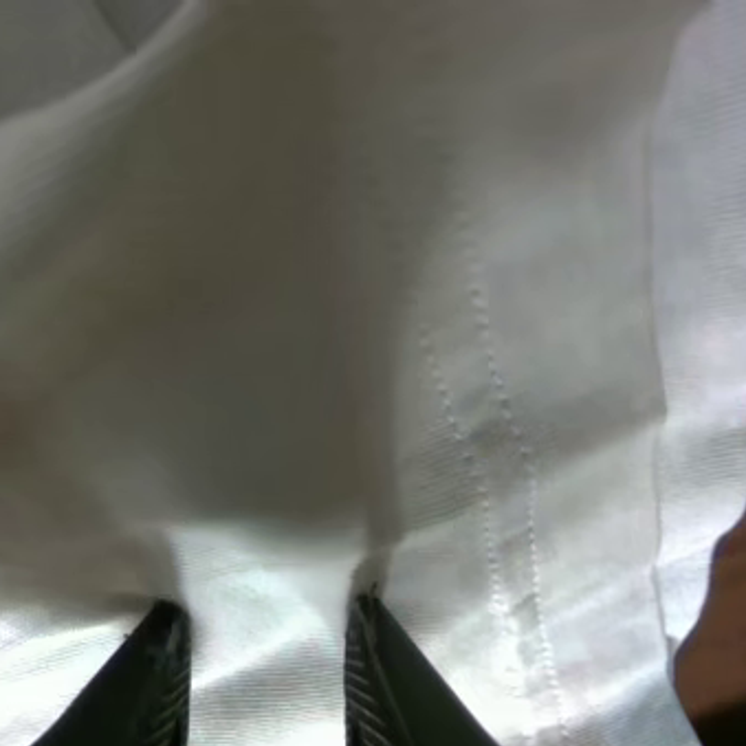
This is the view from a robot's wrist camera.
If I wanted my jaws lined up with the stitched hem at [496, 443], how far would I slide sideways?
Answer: Laterally, the stitched hem at [496, 443] lies away from the gripper tips by 2.8 centimeters right.
